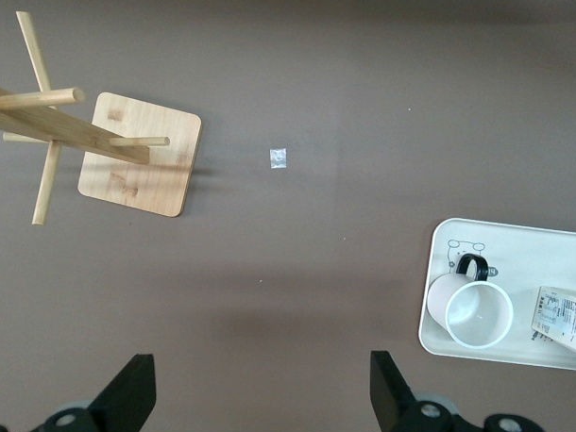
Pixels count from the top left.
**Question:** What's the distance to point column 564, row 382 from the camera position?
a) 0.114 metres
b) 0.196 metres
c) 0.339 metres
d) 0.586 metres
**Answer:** d

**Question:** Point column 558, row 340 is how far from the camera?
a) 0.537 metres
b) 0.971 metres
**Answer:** a

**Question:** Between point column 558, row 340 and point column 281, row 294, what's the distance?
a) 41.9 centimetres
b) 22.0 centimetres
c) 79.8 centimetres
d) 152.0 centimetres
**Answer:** a

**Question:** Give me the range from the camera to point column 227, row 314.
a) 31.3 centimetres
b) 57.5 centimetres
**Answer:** b

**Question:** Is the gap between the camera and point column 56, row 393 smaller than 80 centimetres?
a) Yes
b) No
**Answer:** a

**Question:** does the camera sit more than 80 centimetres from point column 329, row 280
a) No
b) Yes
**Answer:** a

